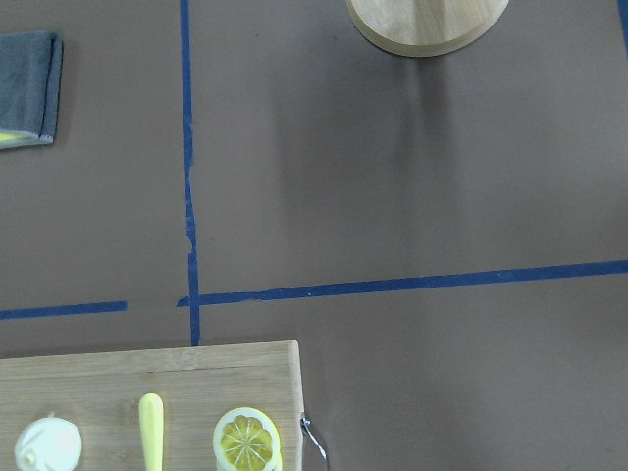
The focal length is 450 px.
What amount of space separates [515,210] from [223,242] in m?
0.263

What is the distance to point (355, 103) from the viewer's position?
1.381ft

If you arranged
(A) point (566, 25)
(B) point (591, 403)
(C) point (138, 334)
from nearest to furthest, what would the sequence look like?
(B) point (591, 403) → (A) point (566, 25) → (C) point (138, 334)

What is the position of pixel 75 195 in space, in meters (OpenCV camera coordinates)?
(-0.253, -0.040, 0.478)

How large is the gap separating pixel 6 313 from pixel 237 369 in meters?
0.274

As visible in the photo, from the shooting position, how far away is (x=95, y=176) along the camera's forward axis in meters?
0.475

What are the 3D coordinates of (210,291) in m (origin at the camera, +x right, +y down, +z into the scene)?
(-0.100, 0.055, 0.432)

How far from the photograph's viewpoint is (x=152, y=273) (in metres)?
0.448

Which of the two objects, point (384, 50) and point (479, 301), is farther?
point (384, 50)

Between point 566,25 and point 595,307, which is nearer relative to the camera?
point 595,307

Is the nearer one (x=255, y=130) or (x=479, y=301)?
(x=479, y=301)

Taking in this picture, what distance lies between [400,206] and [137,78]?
306mm

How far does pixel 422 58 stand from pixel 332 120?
0.098 meters

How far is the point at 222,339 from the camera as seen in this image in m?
0.424

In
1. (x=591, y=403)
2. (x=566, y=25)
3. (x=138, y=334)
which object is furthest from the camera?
(x=138, y=334)

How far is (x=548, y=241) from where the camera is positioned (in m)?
0.372

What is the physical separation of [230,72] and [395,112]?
6.76 inches

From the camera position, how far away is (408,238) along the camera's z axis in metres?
0.397

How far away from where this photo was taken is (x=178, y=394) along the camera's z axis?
1.346ft

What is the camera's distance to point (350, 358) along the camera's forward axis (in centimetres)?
39.6

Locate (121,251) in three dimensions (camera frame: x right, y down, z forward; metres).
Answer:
(-0.196, 0.018, 0.459)

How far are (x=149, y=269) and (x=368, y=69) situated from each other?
286 mm

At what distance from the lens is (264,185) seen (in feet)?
1.417
